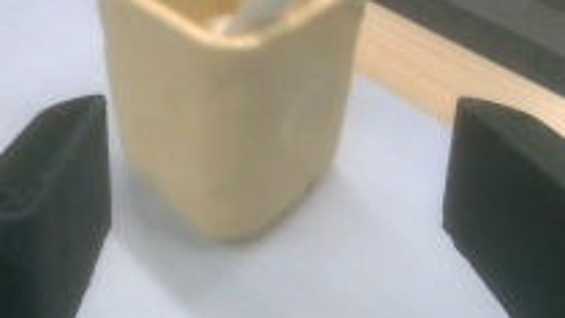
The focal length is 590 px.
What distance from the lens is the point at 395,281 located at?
26.0 cm

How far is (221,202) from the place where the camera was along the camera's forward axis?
235 millimetres

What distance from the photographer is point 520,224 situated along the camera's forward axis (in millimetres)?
85

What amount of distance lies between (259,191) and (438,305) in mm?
87

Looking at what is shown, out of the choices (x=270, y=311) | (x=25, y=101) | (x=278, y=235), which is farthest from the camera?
(x=25, y=101)

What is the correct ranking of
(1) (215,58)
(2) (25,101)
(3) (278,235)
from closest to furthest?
(1) (215,58)
(3) (278,235)
(2) (25,101)

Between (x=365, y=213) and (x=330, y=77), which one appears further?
(x=365, y=213)

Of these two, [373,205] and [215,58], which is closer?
[215,58]

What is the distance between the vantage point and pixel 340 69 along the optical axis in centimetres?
23.4

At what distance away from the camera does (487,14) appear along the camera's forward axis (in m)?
1.651

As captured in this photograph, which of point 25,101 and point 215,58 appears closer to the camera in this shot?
point 215,58

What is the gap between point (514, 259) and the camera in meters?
0.087

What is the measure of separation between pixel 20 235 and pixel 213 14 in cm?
22.0

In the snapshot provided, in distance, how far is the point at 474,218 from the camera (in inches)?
3.80

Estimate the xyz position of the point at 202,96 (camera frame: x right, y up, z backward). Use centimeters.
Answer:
(-2.7, 2.1, -19.5)

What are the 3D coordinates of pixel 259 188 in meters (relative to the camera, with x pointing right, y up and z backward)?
(-0.010, -0.011, -0.238)

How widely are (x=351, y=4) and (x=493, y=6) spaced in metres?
1.616

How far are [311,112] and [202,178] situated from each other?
0.162 ft

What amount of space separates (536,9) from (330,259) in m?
1.642

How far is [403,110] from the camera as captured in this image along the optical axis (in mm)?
333

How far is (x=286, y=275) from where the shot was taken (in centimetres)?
25.6

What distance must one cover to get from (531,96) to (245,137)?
24.2 cm

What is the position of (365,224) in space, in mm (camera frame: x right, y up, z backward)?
(37, -29, -278)
